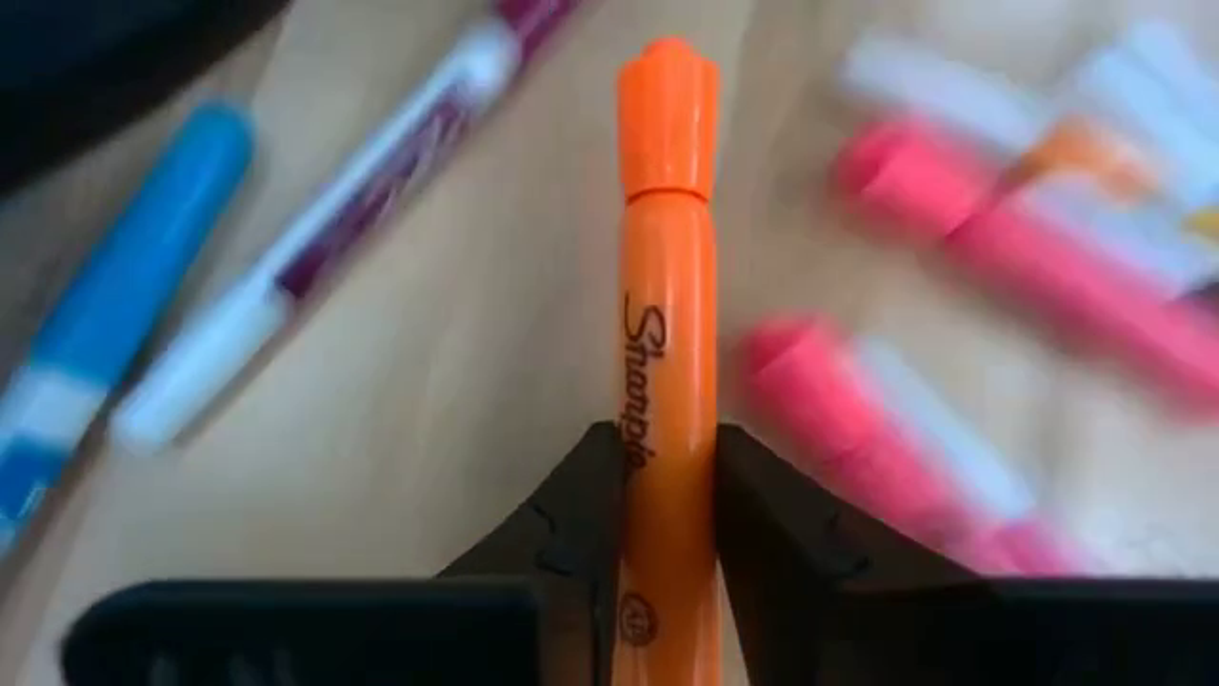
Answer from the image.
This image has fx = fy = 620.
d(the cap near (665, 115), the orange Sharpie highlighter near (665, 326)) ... 4 centimeters.
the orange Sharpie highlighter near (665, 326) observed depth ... 10 centimeters.
